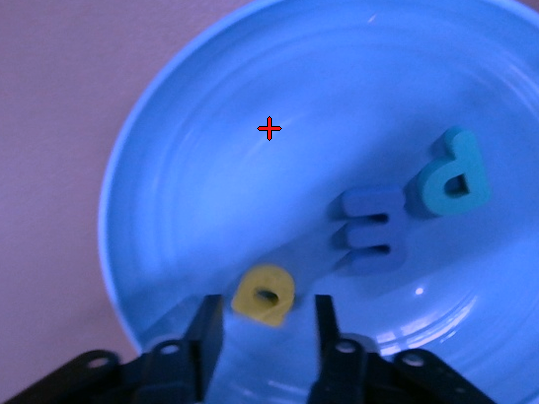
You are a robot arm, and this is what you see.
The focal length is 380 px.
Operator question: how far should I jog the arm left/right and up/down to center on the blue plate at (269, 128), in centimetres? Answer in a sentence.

You'd go 0 cm to the right and 8 cm up.

